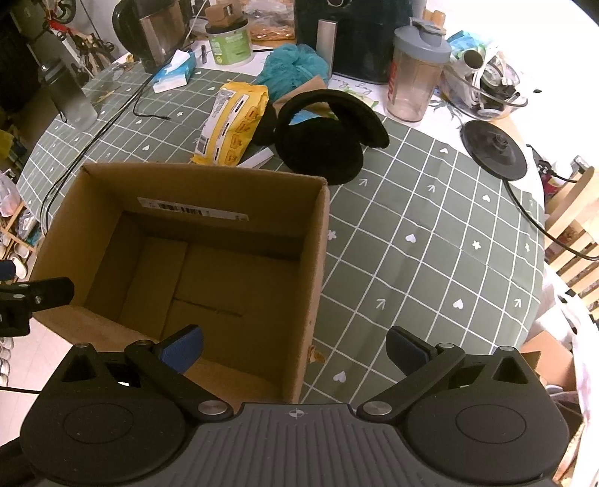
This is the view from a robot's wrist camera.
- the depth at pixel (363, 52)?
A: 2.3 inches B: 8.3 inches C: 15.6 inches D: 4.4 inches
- C: 15.6 inches
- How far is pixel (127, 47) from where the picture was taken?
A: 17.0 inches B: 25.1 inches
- A: 17.0 inches
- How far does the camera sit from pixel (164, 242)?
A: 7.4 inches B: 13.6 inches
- B: 13.6 inches
